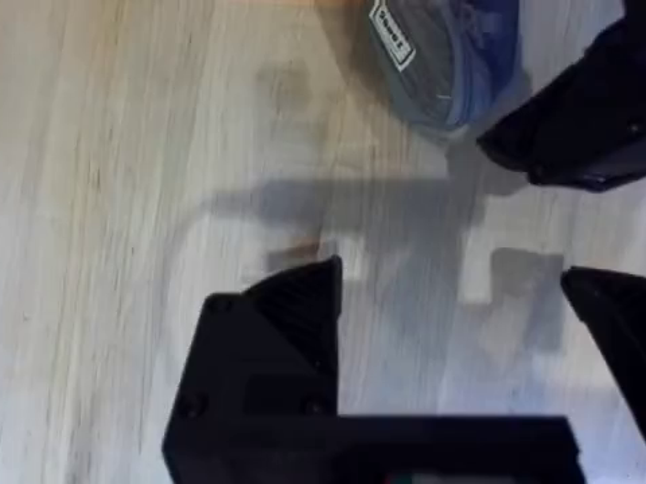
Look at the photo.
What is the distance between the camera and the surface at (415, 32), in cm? 26.1 cm.
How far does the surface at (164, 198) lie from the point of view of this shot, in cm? 31.6 cm.
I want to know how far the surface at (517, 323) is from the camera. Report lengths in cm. 30.3 cm.
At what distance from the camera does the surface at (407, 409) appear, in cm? 30.8 cm.
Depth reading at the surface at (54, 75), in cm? 32.0 cm.
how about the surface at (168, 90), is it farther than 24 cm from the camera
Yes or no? Yes.
